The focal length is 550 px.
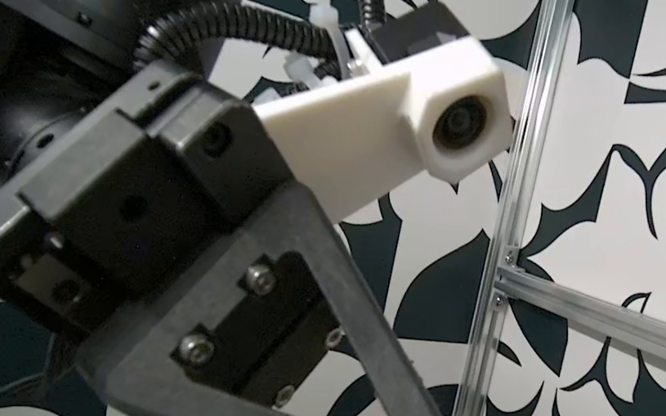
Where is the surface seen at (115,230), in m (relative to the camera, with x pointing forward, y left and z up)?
(0.136, 0.046, -0.006)

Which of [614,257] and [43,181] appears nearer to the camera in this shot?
[43,181]

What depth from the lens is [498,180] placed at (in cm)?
78.1

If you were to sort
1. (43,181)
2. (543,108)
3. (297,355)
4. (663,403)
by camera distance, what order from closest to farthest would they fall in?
(43,181), (297,355), (663,403), (543,108)

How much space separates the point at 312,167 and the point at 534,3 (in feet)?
2.320

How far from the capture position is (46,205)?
13.0 centimetres

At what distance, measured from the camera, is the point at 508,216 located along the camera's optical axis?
0.772 meters

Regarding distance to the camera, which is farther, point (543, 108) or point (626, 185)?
point (543, 108)

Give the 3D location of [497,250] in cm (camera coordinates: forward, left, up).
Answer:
(77.7, -24.1, -5.9)

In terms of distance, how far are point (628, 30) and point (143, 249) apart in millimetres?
673

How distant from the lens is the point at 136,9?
0.675 feet

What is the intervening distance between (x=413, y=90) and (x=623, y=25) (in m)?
0.610

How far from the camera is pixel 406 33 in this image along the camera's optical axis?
18.4 centimetres

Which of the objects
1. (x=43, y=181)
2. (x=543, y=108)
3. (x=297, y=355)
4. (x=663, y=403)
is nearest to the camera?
(x=43, y=181)

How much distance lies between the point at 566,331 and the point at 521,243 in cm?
15.8

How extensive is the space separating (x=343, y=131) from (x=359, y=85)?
1.4 cm

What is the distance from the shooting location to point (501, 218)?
2.565 ft

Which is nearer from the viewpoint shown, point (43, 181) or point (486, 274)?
point (43, 181)

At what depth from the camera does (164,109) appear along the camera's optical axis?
0.142m

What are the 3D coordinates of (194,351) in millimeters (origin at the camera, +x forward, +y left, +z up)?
(135, 31, -32)

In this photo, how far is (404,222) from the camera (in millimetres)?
748

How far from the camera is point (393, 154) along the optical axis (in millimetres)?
182

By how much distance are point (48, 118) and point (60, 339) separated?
0.270ft
